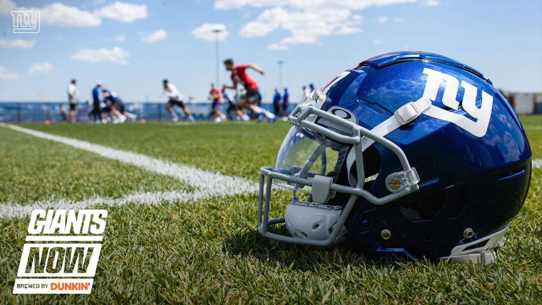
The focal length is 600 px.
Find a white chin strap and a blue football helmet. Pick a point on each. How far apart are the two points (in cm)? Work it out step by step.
White chin strap: at (388, 127), depth ≈ 65.9 cm
Blue football helmet: at (400, 162), depth ≈ 65.2 cm
Offset across the image ≈ 4.0 cm
Depth offset = 65.9 - 65.2 = 0.7 cm
Distance = √(offset across the image² + depth offset²) = √(4.0² + 0.7²) = 4.1 cm
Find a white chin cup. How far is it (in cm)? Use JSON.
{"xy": [313, 221], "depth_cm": 70.6}
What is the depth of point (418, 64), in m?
0.699
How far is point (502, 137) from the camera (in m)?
0.679
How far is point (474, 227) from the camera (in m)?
0.693
